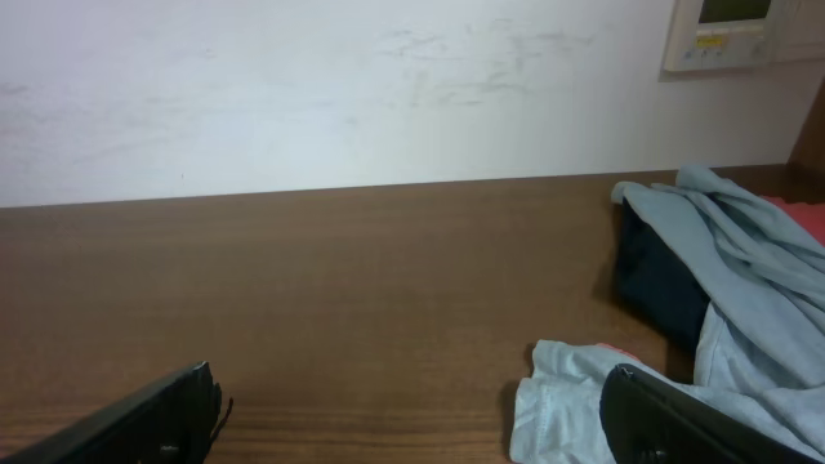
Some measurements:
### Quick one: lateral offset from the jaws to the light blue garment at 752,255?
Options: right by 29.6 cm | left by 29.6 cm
right by 29.6 cm

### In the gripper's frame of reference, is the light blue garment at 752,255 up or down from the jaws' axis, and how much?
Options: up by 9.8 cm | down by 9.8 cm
down by 9.8 cm

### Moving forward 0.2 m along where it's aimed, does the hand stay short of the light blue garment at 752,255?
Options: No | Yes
Yes

